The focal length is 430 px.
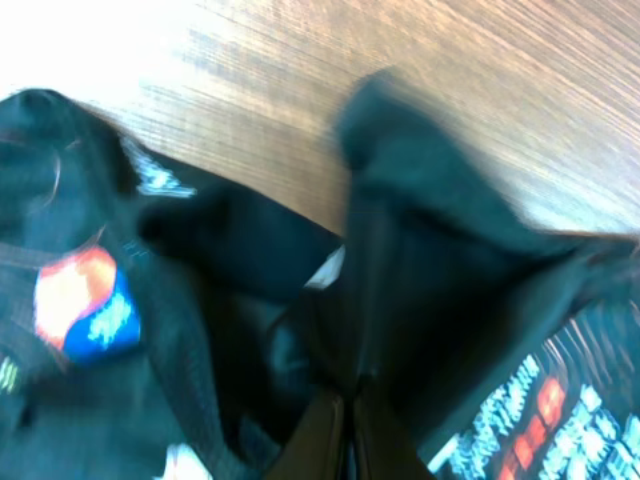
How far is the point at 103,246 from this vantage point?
0.164 metres

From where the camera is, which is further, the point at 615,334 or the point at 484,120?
the point at 615,334

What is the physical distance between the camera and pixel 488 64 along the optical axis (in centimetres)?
19.4

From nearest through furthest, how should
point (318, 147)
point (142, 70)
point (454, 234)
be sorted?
1. point (142, 70)
2. point (318, 147)
3. point (454, 234)

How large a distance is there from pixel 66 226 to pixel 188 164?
0.048 metres

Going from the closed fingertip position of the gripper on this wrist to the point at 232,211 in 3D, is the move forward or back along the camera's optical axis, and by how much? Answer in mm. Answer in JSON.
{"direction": "forward", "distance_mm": 83}

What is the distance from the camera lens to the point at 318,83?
0.581ft

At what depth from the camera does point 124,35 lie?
0.519 ft

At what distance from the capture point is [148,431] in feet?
0.586

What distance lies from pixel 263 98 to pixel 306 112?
1.8 cm

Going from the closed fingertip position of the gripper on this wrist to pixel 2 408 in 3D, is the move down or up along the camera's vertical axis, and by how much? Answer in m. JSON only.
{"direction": "down", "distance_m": 0.028}

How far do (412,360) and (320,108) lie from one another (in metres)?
0.128

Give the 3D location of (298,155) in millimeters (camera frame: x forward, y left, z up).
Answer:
(180, 9, 35)

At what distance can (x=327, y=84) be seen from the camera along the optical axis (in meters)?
0.178

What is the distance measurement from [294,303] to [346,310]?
0.081ft

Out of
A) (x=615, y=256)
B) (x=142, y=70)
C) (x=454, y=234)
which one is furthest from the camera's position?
(x=615, y=256)

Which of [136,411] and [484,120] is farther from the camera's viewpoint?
[484,120]

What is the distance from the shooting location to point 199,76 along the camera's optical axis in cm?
16.6

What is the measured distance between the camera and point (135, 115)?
0.164 m

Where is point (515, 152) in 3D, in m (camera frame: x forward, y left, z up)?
(0.205, -0.096, 0.043)

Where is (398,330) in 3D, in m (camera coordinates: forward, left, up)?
(0.209, -0.038, -0.044)

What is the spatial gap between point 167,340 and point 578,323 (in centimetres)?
21.4

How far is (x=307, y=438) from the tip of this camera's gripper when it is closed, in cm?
3.1

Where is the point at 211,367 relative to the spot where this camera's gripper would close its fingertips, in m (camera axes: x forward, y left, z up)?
(0.089, 0.051, -0.019)

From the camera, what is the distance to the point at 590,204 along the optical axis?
222 millimetres

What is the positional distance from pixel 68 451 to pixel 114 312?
58 mm

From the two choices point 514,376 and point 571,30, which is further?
point 514,376
